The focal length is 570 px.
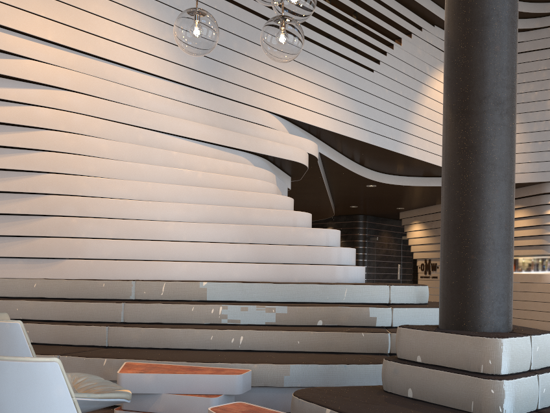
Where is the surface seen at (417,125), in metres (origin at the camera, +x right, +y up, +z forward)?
(2.31, 1.30, 9.42)

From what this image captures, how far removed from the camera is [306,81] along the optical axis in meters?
7.39

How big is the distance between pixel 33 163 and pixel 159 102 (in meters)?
1.39

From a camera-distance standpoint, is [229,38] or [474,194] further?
[229,38]

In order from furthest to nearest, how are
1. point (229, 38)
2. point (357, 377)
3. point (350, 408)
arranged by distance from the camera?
point (229, 38) → point (357, 377) → point (350, 408)

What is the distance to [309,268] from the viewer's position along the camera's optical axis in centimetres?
523

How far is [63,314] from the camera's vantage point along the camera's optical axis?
15.4ft

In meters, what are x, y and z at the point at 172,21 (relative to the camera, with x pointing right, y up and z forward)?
(-1.01, 1.81, 5.95)

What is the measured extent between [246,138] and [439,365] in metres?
4.15

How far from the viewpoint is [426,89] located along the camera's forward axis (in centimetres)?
963

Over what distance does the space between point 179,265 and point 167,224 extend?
414mm

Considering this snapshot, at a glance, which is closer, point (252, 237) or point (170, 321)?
point (170, 321)

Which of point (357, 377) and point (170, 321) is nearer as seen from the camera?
point (357, 377)

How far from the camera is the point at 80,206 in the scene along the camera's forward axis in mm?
4986

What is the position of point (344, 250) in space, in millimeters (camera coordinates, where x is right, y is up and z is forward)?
(674, -429, 5504)

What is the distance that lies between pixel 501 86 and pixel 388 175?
782cm

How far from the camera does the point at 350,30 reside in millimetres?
8157

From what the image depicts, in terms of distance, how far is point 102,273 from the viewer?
491 centimetres

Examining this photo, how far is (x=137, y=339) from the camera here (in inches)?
174

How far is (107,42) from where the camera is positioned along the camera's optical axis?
17.7ft

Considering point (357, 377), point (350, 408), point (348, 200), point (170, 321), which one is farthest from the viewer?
point (348, 200)

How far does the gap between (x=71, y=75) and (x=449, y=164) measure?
350 centimetres

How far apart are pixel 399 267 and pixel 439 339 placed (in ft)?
42.1
